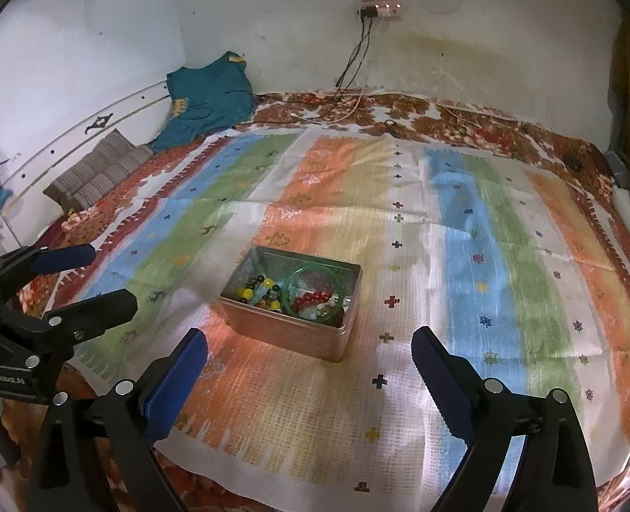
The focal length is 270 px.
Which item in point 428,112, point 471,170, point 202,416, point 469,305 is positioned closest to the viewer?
point 202,416

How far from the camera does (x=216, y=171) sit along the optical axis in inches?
24.97

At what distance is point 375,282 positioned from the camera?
0.358 m

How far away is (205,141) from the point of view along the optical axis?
0.813 m

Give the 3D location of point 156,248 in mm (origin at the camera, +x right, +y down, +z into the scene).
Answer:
(-294, -15, 432)

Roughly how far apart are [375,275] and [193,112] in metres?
0.966

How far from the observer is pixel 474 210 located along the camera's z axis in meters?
0.455

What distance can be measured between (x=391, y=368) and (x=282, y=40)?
4.074 feet

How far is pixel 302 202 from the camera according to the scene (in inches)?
19.98

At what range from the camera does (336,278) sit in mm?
318

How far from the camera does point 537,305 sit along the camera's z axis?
0.975 ft

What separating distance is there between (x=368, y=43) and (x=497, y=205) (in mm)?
819

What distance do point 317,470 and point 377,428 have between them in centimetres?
6.9

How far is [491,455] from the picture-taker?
0.131 ft

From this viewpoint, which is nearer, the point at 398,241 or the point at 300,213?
the point at 398,241

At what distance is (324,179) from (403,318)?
365mm

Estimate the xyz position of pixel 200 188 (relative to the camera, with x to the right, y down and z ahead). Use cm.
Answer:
(-26.8, -15.9, 57.4)

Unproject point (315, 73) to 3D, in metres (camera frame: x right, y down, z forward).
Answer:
(0.005, -0.786, 0.954)

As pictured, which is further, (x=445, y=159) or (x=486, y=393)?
(x=445, y=159)

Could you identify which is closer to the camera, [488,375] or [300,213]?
[488,375]

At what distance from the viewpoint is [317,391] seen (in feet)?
0.822

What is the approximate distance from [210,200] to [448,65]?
39.26 inches

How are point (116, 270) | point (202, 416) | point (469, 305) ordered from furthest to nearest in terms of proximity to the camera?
point (116, 270)
point (469, 305)
point (202, 416)
